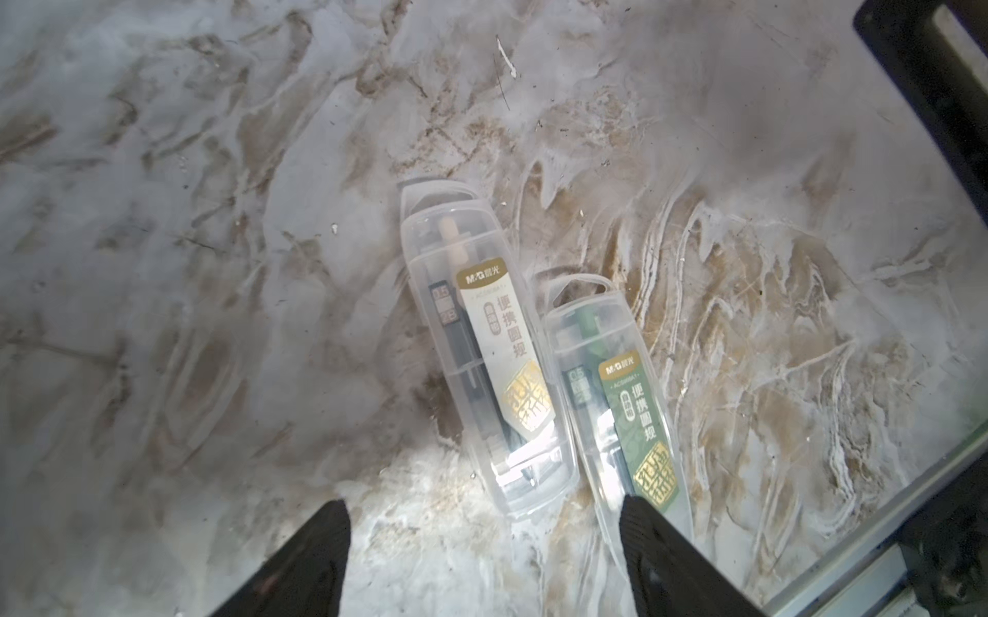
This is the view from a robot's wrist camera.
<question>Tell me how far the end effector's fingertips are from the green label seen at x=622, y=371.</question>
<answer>0.092 metres</answer>
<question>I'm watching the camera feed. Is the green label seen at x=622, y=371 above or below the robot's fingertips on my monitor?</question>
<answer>above</answer>
